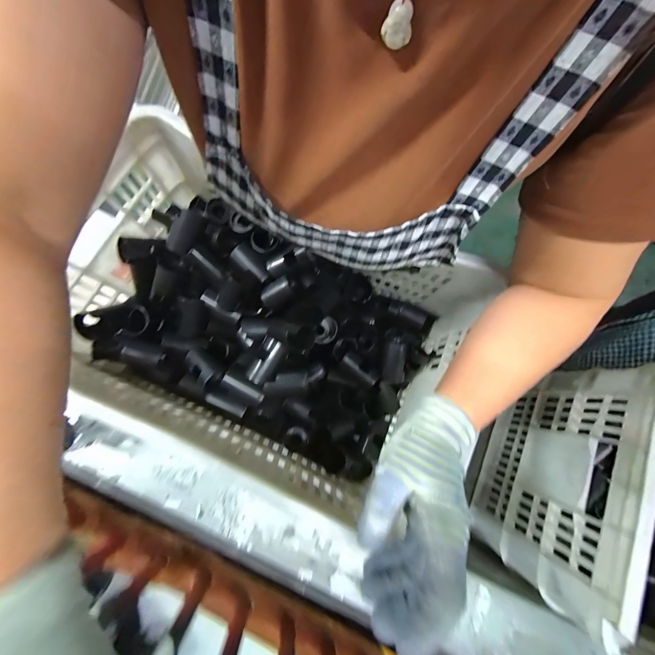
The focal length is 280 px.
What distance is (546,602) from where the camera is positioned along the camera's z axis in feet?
1.175

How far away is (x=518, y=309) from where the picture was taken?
275mm

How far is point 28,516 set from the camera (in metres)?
0.134

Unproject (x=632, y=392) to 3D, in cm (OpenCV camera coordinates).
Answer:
(38.5, 8.3, 35.3)

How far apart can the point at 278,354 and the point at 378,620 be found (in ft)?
0.987

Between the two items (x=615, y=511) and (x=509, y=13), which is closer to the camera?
(x=509, y=13)

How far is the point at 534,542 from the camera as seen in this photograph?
0.399m

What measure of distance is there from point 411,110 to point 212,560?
0.465 meters

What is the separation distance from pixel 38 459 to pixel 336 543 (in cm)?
33.1

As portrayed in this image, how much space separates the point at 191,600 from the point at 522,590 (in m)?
0.428

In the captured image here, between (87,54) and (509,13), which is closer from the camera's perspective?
(509,13)

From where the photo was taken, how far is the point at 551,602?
1.152 feet

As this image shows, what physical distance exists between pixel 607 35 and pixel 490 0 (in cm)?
5.7

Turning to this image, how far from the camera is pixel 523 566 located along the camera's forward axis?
1.308 feet

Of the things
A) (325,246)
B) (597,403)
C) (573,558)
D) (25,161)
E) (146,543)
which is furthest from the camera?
(597,403)

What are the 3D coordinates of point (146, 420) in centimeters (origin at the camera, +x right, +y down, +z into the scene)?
(-20.0, 10.3, 31.0)

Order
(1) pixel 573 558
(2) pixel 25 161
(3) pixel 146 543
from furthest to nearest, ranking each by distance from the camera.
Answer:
(1) pixel 573 558
(3) pixel 146 543
(2) pixel 25 161

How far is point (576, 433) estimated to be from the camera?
0.402 m

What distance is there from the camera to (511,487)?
1.555ft

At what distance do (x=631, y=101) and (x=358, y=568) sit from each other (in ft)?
1.568

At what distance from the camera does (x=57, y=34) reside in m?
0.141

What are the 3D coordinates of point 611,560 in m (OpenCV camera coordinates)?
(0.303, 0.248, 0.298)
